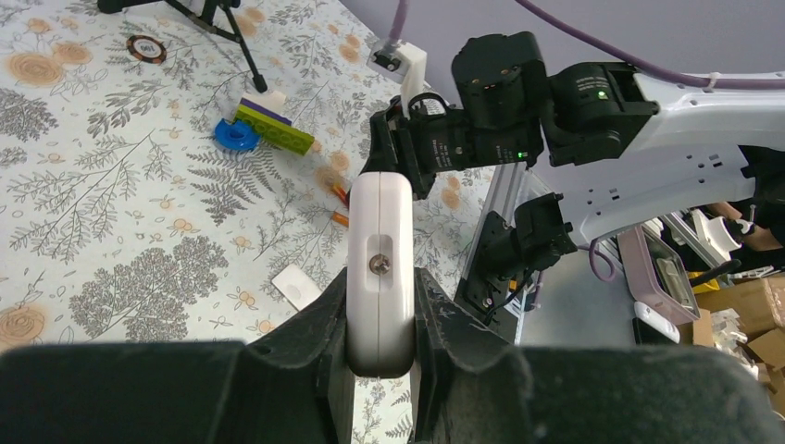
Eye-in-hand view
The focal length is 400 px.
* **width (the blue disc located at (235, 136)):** 5 cm
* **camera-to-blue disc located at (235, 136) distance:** 46 cm
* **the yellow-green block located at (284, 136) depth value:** 49 cm
